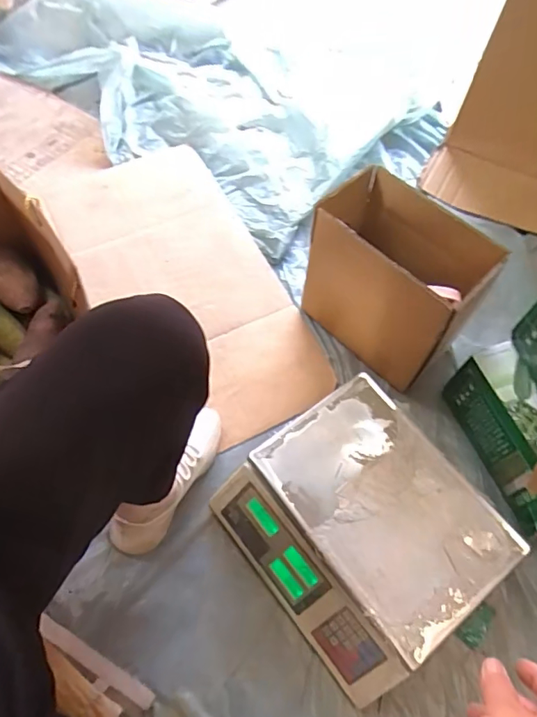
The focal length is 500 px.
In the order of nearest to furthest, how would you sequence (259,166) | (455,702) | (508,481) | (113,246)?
(455,702) → (508,481) → (113,246) → (259,166)

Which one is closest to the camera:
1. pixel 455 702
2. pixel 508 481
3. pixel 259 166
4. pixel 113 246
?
pixel 455 702

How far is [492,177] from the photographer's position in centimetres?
116.7

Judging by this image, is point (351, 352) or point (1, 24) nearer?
point (351, 352)

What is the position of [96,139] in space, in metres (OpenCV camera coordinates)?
(-0.414, -0.526, 1.196)

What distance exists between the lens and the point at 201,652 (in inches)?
26.79

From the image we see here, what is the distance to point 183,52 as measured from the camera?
4.869ft

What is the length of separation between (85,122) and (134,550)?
1.033m

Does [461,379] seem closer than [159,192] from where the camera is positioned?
Yes

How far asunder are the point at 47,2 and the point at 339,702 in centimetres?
181.1

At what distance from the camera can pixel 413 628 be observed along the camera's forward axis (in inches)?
24.27

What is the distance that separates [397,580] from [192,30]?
1.487 m

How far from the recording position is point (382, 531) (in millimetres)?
673

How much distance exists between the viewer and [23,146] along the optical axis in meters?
1.182

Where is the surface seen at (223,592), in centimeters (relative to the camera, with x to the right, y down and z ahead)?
(-6.5, 33.7, 71.7)

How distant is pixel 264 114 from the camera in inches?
49.40

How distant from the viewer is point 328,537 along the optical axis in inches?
26.06

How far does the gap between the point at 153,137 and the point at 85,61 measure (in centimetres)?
32.7

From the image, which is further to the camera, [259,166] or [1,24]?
[1,24]

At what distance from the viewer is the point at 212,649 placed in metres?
0.682

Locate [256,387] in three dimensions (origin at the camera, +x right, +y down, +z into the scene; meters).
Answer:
(-0.021, 0.051, 0.874)

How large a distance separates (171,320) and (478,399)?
546 mm

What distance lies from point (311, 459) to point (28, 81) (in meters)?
1.307
